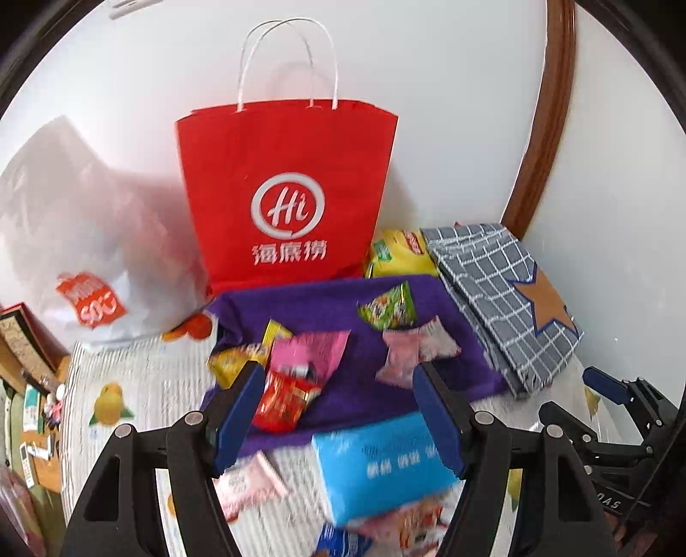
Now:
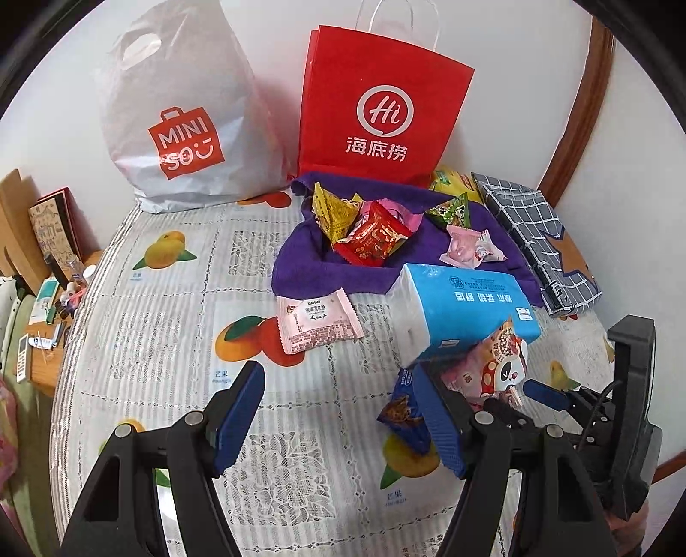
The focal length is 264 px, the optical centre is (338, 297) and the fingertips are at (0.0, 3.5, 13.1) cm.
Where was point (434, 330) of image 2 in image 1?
[341, 515]
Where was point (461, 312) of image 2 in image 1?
[373, 489]
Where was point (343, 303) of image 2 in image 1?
[264, 466]
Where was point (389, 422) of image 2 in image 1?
out of view
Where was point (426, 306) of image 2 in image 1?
[331, 491]
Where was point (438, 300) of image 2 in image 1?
[346, 484]
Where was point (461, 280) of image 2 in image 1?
[377, 447]
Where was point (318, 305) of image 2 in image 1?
[239, 476]
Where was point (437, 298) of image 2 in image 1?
[345, 482]
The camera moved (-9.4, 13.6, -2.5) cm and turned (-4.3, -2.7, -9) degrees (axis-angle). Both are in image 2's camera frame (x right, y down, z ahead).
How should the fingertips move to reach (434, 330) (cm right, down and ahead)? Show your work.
Match in image 1: (341, 515)
Lens distortion: too large to triangulate
Depth by eye ≈ 20.0 cm
Right of the camera ≈ 7.7 cm
Down from the camera ≈ 2.6 cm
From the fingertips = (right, down, depth) - fingertips = (7.7, 2.6, 20.0) - (0.0, 3.5, 13.1) = (7.7, -0.9, 6.9) cm
Is that point where the fingertips would close? no
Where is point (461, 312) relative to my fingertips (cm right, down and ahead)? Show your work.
Match in image 1: (373, 489)
Lens distortion: too large to triangulate
Depth by eye ≈ 21.3 cm
Right of the camera ≈ 10.8 cm
Down from the camera ≈ 1.4 cm
From the fingertips = (right, down, depth) - fingertips = (10.8, 1.4, 21.3) - (0.0, 3.5, 13.1) = (10.8, -2.1, 8.2) cm
Is that point where the fingertips would close? no
